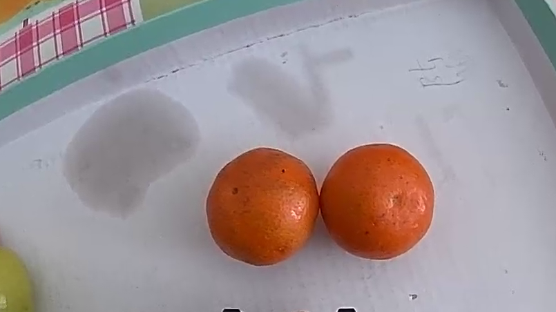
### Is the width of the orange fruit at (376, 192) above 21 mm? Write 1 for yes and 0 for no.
1

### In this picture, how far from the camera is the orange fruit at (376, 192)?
Maybe 11.7 cm.

